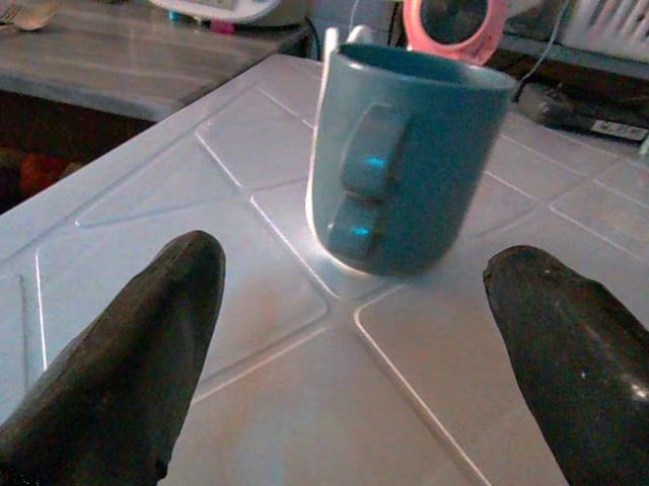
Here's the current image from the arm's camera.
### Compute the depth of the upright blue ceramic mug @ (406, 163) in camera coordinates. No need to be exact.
0.15 m

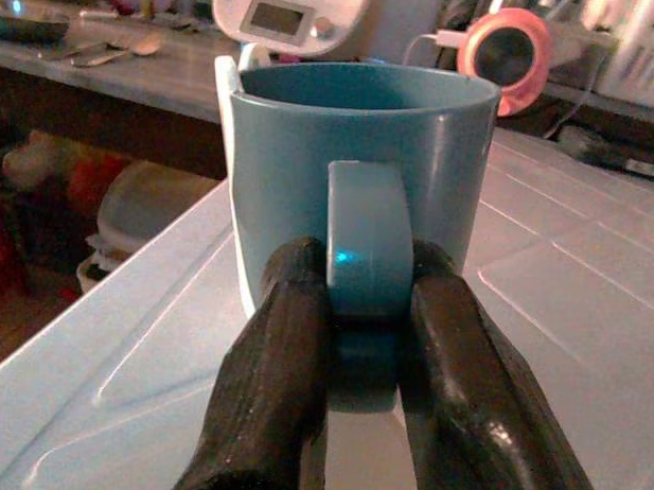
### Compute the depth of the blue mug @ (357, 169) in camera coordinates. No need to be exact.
0.10 m

